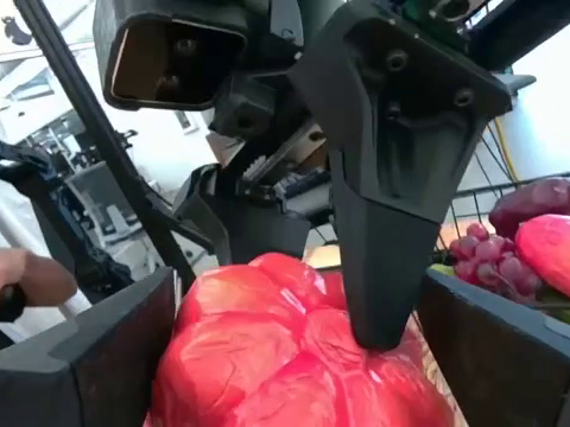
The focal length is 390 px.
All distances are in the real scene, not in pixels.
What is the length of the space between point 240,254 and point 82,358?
0.341 feet

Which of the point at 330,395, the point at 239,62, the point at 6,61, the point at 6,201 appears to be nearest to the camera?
the point at 330,395

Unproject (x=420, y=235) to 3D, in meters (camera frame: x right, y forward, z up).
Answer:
(0.036, 0.104, -0.006)

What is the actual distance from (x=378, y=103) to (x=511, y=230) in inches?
14.97

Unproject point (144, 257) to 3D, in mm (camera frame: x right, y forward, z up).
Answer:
(-1382, 3708, -437)

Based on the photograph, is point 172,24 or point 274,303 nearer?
point 274,303

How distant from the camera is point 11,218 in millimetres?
2008

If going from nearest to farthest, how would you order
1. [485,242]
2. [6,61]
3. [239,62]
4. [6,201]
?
[239,62]
[485,242]
[6,201]
[6,61]

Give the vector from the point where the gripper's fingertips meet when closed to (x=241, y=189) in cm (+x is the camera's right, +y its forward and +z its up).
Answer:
(-2.5, 7.0, 3.1)

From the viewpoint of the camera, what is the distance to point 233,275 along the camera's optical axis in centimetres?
10.0

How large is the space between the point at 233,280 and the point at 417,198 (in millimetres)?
54

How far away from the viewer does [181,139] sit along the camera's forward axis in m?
5.413

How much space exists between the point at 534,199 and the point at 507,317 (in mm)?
386

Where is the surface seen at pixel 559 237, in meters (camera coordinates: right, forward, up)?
(0.208, 0.301, -0.019)

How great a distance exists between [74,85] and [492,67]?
2.091 ft

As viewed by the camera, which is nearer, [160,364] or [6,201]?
[160,364]

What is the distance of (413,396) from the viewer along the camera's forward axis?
8.9cm

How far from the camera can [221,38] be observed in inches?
5.32

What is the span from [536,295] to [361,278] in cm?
27.8

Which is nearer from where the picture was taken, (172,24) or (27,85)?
(172,24)

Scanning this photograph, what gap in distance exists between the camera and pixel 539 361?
6.8cm

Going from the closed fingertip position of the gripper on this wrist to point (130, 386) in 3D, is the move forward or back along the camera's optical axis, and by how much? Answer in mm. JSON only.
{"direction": "back", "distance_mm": 33}

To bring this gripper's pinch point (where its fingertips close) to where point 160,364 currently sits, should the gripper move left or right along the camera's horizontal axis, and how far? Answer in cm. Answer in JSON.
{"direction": "left", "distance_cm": 3.2}

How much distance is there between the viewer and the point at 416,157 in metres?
0.113

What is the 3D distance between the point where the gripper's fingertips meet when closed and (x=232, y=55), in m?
0.089

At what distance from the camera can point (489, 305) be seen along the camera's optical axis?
0.082 metres

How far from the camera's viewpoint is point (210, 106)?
6.56 inches
